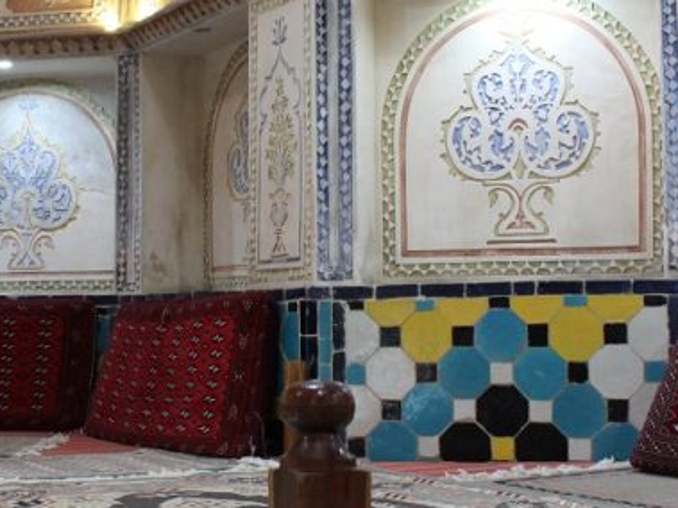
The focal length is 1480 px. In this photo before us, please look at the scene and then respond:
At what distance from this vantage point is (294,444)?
2.20 m

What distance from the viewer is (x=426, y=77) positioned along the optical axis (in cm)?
687

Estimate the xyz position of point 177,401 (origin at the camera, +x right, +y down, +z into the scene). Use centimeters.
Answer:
(-76, 69, 696)

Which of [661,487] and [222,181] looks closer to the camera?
[661,487]

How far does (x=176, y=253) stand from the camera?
8401mm

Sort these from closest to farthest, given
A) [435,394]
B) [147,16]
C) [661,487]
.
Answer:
1. [661,487]
2. [435,394]
3. [147,16]

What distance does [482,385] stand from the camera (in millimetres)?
6579

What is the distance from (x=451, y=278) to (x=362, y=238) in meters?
0.44

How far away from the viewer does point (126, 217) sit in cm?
841

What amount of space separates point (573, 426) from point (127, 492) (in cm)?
209

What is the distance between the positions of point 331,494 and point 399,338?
4568mm

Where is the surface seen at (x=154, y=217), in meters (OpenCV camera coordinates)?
(-1.05, -0.21, 8.33)

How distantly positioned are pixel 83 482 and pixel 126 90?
3280 mm

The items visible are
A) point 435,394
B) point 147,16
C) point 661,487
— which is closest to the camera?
point 661,487

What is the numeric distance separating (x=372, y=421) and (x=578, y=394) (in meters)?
0.90

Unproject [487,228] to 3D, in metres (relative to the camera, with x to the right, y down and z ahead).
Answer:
(0.66, -0.12, 6.74)

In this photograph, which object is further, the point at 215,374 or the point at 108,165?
the point at 108,165

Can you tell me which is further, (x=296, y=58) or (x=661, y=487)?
(x=296, y=58)

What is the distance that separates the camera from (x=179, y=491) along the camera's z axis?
215 inches

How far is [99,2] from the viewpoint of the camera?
8549 mm

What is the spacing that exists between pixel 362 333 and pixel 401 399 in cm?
34

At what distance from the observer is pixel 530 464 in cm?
645

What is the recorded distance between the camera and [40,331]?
8.16m
